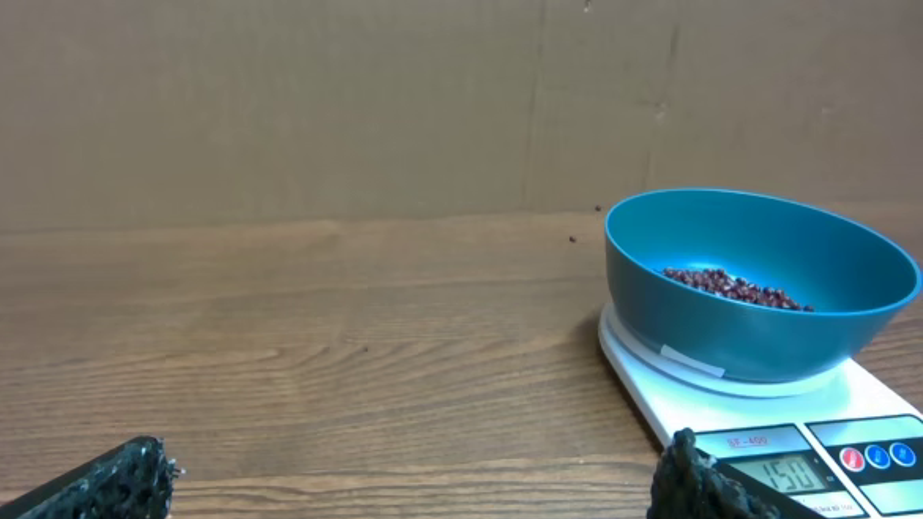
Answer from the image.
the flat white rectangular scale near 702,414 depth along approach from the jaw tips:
0.163 m
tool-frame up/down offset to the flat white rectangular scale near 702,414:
0.126 m down
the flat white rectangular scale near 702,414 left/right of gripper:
right
